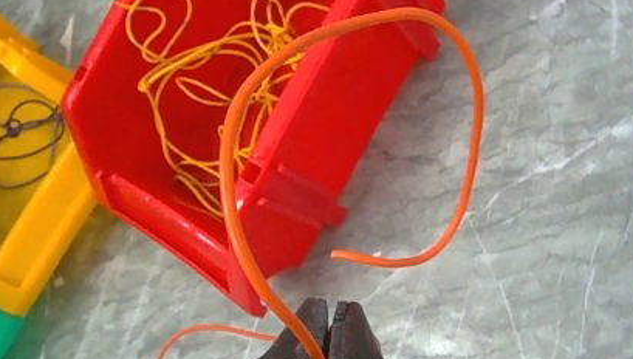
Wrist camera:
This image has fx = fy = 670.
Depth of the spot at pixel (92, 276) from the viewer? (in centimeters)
The depth is 38.9 cm.
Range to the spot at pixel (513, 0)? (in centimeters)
About 31.1 cm from the camera.
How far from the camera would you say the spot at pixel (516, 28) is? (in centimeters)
30.6 cm, roughly.
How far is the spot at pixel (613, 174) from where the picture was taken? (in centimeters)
Roughly 26.9 cm.
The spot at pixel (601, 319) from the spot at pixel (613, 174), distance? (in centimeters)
Estimated: 6.0 cm.
